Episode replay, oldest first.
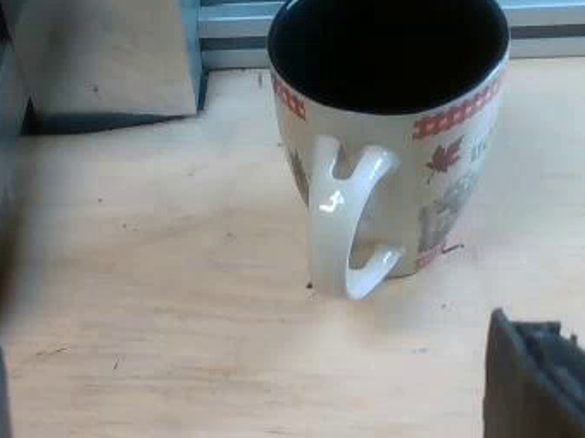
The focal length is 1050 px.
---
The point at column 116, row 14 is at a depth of 0.450 m.
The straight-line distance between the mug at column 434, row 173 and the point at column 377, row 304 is 0.072 m.
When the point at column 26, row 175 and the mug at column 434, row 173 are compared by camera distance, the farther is the point at column 26, row 175.
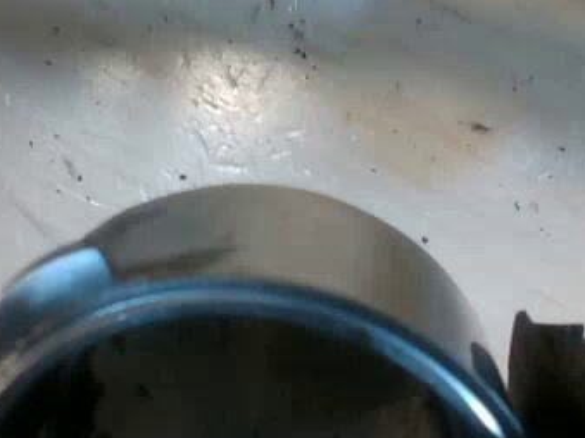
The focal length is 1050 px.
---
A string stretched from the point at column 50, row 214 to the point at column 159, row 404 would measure 0.138 m.
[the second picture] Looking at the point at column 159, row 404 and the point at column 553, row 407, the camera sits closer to the point at column 553, row 407.
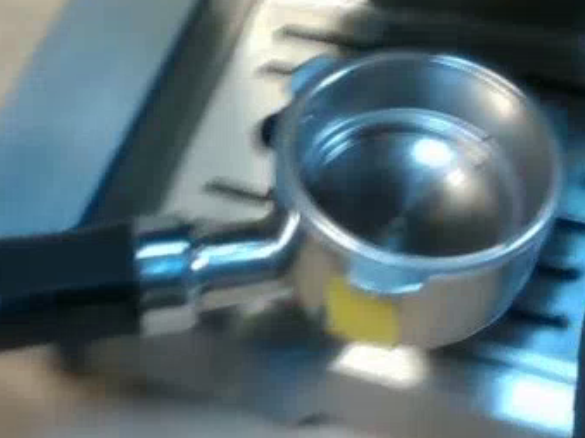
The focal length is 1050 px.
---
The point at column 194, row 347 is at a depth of 0.319 m.
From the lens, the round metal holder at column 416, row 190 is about 0.273 m away.
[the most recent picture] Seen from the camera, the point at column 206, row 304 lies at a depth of 0.258 m.
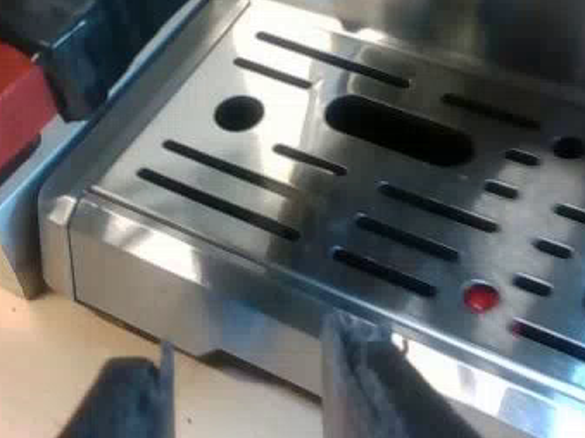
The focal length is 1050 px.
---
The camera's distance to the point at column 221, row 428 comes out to 0.363 m.
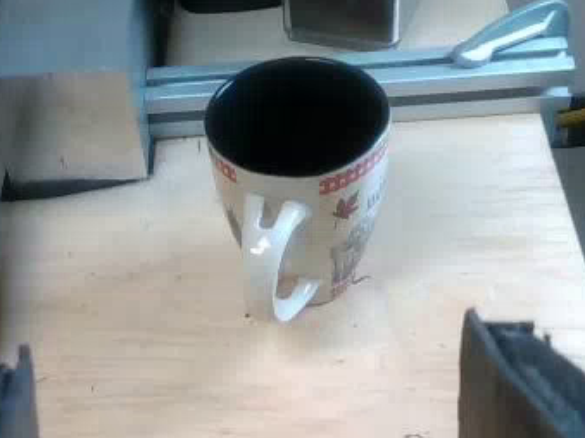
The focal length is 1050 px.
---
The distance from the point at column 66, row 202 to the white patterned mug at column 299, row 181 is 0.194 m.
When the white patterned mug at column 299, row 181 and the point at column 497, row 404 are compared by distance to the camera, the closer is the point at column 497, row 404.
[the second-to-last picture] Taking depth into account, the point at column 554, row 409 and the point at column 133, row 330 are 0.164 m apart.
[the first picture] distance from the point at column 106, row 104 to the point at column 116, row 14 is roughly 0.052 m
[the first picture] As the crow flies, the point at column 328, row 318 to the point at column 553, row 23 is 0.185 m.
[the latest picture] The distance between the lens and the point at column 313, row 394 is 0.480 m.
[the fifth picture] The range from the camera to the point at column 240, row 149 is 0.493 m.
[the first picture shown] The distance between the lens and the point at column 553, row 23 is 0.494 m.
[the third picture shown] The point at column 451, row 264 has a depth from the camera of 0.230 m.
